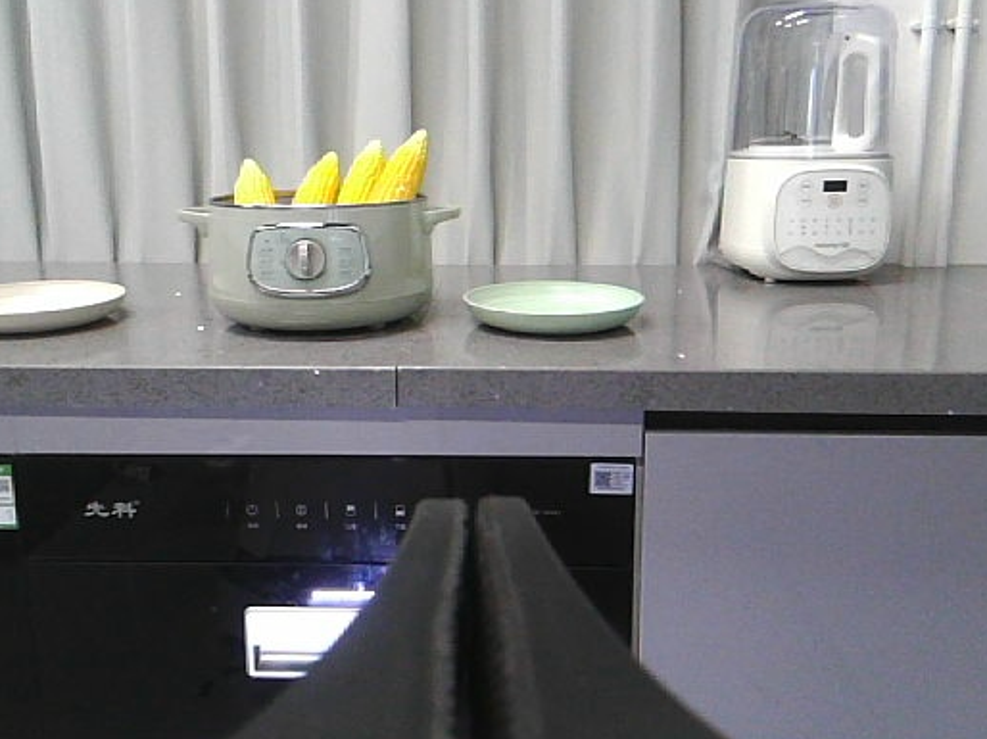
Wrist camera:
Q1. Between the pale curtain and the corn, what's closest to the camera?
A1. The corn.

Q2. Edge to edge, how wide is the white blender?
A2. ~22.6 centimetres.

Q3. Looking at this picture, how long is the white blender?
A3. ~37.1 centimetres.

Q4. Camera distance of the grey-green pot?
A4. ~94.2 centimetres.

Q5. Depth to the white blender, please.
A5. ~127.2 centimetres.

